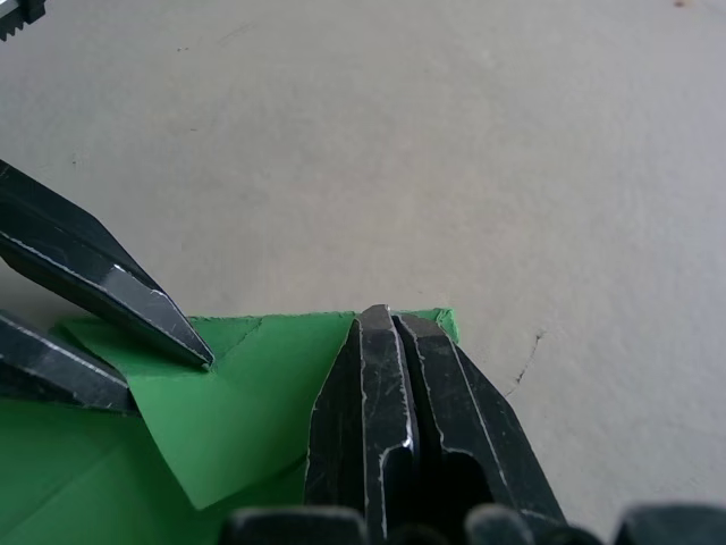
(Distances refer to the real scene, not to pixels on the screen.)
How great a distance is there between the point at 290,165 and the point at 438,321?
63 millimetres

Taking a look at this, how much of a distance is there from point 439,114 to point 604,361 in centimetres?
8.3

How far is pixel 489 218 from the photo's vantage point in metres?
0.12

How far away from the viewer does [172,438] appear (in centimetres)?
9.4

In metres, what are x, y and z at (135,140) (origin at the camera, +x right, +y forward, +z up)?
(-0.072, 0.140, 0.041)

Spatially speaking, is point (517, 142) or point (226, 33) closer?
point (517, 142)

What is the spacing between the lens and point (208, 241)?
0.12 meters

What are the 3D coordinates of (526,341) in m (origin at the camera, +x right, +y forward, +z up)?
(0.037, 0.101, -0.016)

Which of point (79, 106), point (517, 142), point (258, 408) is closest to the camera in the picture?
point (258, 408)

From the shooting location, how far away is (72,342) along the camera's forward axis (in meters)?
0.11

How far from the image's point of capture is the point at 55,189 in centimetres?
13.4

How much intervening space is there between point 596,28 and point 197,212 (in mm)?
141

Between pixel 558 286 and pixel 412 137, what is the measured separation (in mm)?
59

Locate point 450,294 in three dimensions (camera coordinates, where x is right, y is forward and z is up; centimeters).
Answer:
(2.1, 10.7, -0.6)

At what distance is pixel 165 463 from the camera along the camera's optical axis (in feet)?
0.30

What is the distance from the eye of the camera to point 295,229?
12.0 centimetres

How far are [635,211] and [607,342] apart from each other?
3.8 centimetres

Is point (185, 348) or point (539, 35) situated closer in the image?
point (185, 348)

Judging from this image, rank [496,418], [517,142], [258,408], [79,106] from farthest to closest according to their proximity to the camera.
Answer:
[79,106] → [517,142] → [258,408] → [496,418]

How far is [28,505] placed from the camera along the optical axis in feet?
0.30

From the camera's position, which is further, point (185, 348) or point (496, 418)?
point (185, 348)

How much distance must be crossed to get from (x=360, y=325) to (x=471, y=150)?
0.230ft

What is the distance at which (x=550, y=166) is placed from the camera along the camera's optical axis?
12.3 centimetres
